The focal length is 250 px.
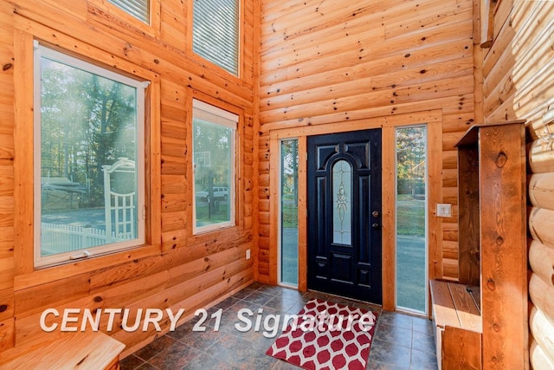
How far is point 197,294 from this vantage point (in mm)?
2732

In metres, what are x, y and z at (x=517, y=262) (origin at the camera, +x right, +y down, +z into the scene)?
(1.34, 0.44, 1.41)

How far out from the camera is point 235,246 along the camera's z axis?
10.8ft

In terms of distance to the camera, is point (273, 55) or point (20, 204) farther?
point (273, 55)

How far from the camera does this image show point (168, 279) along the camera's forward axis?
2.42m

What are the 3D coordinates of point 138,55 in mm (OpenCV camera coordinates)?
(-1201, -1122, 2178)

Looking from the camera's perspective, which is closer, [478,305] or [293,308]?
[478,305]

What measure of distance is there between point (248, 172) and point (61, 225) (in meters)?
2.12

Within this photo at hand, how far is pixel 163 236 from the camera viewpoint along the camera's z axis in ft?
7.76

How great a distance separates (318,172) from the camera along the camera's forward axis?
325cm

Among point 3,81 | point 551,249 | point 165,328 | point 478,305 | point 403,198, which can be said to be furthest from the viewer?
point 403,198

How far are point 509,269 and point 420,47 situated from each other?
2.33m

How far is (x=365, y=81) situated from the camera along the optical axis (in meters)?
2.94

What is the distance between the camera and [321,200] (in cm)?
323

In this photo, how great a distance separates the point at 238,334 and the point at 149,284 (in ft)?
3.05

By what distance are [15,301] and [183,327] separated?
134 cm

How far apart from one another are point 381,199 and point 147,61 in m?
2.73

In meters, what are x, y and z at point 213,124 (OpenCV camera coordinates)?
(-0.77, -0.73, 3.05)

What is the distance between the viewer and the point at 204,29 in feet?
9.61

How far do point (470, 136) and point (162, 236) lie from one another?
2.69 metres

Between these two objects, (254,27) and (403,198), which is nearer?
(403,198)

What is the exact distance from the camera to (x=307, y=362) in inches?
77.4

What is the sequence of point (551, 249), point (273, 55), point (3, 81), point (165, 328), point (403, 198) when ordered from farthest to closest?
point (273, 55) > point (403, 198) > point (165, 328) > point (3, 81) > point (551, 249)
